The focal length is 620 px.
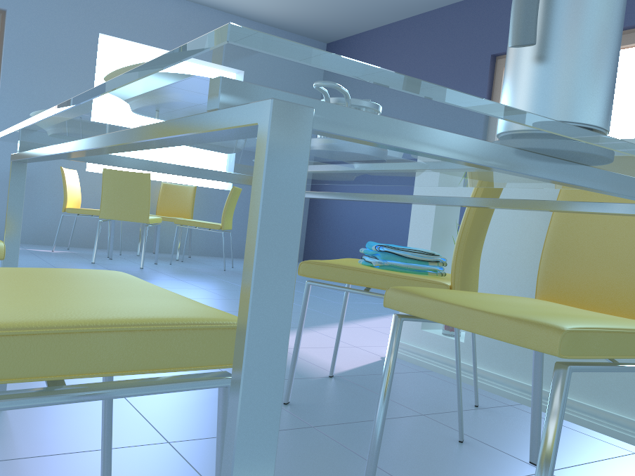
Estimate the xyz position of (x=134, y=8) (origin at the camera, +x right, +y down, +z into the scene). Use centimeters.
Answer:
(-171, -216, 590)

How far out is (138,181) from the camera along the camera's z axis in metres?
4.55

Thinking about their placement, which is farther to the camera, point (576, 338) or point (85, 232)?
point (85, 232)

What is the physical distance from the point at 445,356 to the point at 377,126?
1766 millimetres

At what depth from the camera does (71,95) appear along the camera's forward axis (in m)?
5.66

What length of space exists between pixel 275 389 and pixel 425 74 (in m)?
5.58

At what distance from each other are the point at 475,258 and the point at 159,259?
4339mm

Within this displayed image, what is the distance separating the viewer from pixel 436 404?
178cm

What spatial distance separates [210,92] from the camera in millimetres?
468

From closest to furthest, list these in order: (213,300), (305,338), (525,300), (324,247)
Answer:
(525,300)
(305,338)
(213,300)
(324,247)

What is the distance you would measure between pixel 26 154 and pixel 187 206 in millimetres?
4872

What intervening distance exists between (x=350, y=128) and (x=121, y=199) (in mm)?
4316

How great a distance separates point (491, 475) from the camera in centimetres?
128

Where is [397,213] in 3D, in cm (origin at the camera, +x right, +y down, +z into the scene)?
(75, -23, 582)

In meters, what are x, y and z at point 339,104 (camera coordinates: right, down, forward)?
(0.02, -0.11, 0.51)

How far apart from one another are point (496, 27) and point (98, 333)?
5.09 meters

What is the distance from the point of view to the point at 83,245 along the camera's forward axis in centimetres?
582

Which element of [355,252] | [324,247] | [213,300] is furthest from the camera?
[324,247]

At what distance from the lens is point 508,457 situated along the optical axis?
140 centimetres

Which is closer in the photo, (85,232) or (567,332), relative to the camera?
(567,332)

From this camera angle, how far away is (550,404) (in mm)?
834

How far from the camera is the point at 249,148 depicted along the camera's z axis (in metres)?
0.93
